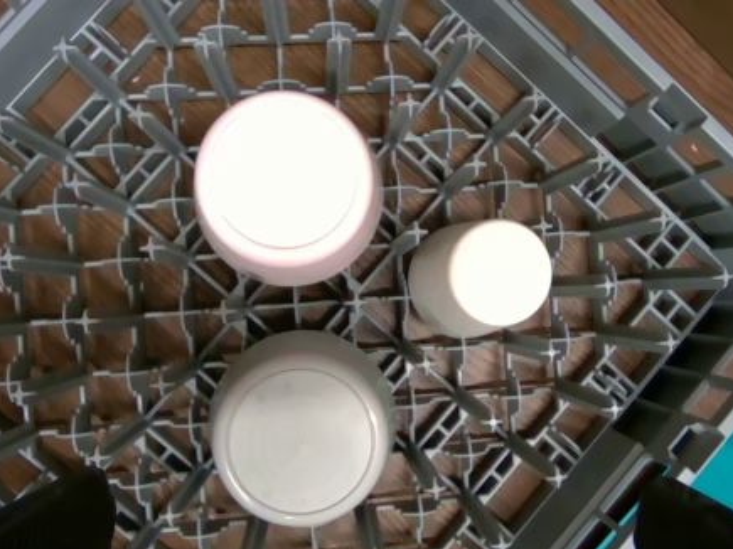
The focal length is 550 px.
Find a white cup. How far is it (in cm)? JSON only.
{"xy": [482, 261], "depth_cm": 29.0}
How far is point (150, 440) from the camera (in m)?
0.373
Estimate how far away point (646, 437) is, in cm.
36.8
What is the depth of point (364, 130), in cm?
38.8
